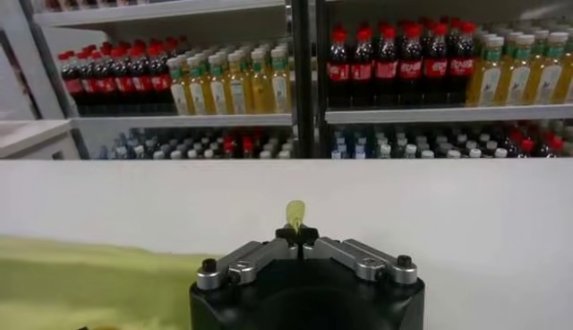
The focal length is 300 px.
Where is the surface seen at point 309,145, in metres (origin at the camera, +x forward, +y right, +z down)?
(0.941, 0.062, -0.072)

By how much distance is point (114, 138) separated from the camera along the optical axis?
1340 millimetres

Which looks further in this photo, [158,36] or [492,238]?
[158,36]

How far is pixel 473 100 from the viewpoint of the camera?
896 millimetres

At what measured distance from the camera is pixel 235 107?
3.352ft

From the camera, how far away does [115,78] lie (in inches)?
41.26

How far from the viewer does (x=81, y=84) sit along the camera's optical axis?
3.546ft

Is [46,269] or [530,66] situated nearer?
[46,269]

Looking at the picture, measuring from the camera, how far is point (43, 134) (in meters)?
0.793

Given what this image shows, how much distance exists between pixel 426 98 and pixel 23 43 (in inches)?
83.71

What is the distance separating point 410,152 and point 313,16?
520 millimetres

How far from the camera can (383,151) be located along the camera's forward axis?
3.253 feet

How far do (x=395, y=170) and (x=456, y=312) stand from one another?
0.236 m

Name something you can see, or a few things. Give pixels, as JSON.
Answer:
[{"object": "shirt", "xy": [295, 213]}]

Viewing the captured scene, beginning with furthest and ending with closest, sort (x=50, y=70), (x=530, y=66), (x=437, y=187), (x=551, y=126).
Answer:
(x=50, y=70)
(x=551, y=126)
(x=530, y=66)
(x=437, y=187)

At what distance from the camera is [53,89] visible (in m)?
1.761

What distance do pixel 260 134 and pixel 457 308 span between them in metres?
0.998

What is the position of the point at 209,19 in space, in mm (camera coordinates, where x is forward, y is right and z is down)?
(1208, -330, -610)
